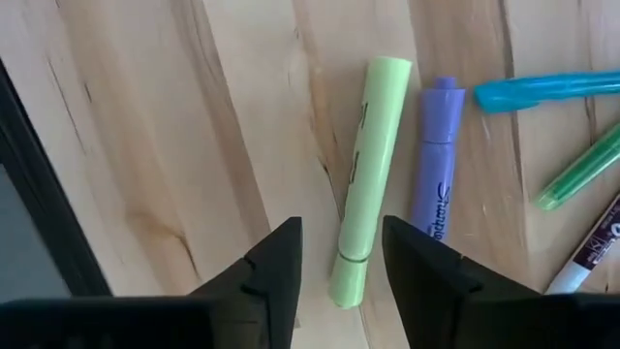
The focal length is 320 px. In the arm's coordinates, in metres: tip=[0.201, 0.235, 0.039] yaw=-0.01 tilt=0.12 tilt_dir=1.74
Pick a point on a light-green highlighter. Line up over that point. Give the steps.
Light-green highlighter: pixel (366, 179)
Where the gripper would land: (337, 188)
Gap right in the image ≈ 0.013 m
Gap up in the image ≈ 0.007 m
Image right, in the arm's axes = (cos(yaw), sin(yaw)) = (cos(-0.01), sin(-0.01)) = (1.000, -0.010)
Image up, in the arm's axes = (-sin(yaw), cos(yaw)) = (0.010, 1.000)
Move = gap right × image right + gap up × image up = 0.013 × (1.000, -0.010) + 0.007 × (0.010, 1.000) = (0.013, 0.007) m
Goal = tip + move = (0.201, 0.235) + (0.013, 0.007) = (0.214, 0.242) m
Length of the move = √(0.013² + 0.007²) = 0.015 m
Lined up before moving (within 0.02 m)? 0.015 < 0.02, so yes
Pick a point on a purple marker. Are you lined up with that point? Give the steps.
Purple marker: pixel (435, 159)
Where the gripper would land: (337, 188)
Gap right in the image ≈ 0.043 m
Gap up in the image ≈ 0.017 m
Image right, in the arm's axes = (cos(yaw), sin(yaw)) = (cos(-0.01), sin(-0.01)) = (1.000, -0.010)
Image up, in the arm's axes = (-sin(yaw), cos(yaw)) = (0.010, 1.000)
Move = gap right × image right + gap up × image up = 0.043 × (1.000, -0.010) + 0.017 × (0.010, 1.000) = (0.043, 0.017) m
Goal = tip + move = (0.201, 0.235) + (0.043, 0.017) = (0.244, 0.252) m
Length of the move = √(0.043² + 0.017²) = 0.046 m
Lined up (within 0.02 m)? 0.046 ≥ 0.02, so no
